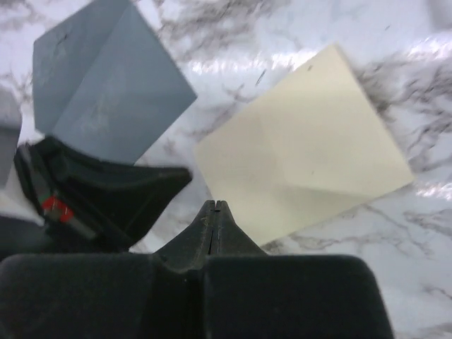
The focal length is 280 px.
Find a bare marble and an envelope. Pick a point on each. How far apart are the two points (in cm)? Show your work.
Bare marble: pixel (234, 47), depth: about 22.0 cm
Envelope: pixel (308, 153), depth: about 20.9 cm
Offset in the image plane: about 10.1 cm
Depth offset = 22.0 - 20.9 = 1.1 cm
Total distance = sqrt(offset in the image plane^2 + depth offset^2) = sqrt(10.1^2 + 1.1^2) = 10.2 cm
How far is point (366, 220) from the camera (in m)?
0.206
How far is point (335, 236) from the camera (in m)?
0.220
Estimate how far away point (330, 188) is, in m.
0.206
